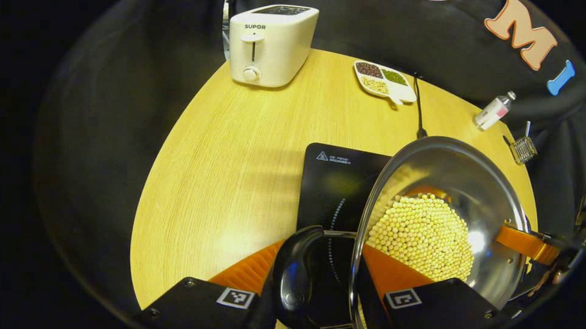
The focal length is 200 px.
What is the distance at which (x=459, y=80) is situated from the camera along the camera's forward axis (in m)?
0.405

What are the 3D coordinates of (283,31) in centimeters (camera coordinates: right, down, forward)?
(-2.4, -22.7, 22.8)

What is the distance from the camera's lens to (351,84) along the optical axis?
0.396m

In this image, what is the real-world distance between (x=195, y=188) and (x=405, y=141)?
1.226ft

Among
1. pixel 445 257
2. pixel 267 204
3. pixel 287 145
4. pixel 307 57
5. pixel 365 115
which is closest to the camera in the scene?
pixel 445 257

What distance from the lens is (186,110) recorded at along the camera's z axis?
31.3cm

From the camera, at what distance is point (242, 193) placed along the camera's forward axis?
24.8cm

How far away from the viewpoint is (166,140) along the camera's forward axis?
0.912 feet

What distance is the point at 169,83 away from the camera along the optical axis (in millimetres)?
382

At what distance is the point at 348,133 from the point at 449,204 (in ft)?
0.677

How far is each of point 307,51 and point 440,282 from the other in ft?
1.599

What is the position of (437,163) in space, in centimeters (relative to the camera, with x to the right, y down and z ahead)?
(15.0, -0.1, 16.1)

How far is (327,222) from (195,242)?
16.9 cm

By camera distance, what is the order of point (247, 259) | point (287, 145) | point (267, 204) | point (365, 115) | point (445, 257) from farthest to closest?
point (365, 115) → point (287, 145) → point (267, 204) → point (445, 257) → point (247, 259)

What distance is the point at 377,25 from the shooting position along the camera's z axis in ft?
1.184

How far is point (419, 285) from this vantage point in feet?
0.208

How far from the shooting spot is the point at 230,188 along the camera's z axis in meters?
0.250

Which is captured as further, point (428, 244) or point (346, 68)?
point (346, 68)

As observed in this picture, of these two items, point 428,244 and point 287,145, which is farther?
point 287,145

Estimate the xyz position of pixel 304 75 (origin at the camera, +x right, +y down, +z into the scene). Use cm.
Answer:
(1.9, -22.7, 39.3)

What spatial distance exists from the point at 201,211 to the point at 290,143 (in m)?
0.172

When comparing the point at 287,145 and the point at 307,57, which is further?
the point at 307,57

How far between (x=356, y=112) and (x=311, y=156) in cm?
18.6
